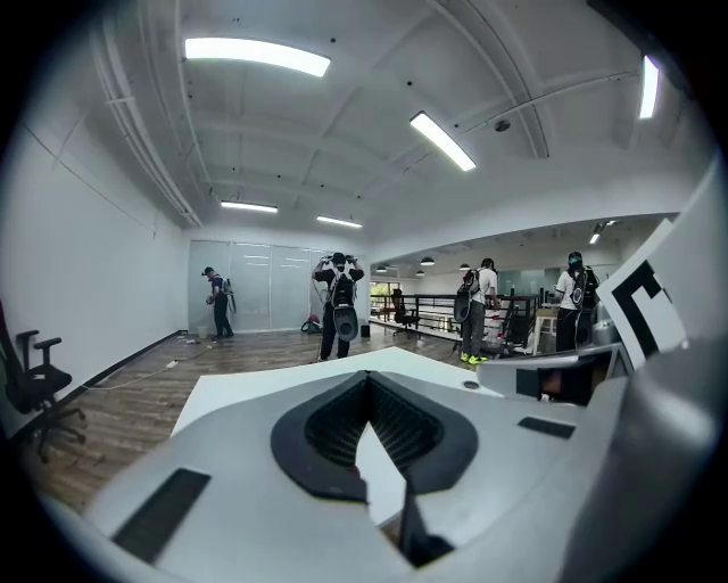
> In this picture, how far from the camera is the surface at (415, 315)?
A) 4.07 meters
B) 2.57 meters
A
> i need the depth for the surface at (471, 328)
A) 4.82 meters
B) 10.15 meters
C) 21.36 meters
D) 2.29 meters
D
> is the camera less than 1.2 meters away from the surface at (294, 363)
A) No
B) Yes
A
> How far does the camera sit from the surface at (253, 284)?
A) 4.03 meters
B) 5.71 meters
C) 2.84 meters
A
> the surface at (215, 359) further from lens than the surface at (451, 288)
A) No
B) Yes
A
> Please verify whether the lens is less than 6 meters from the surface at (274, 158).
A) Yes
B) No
A
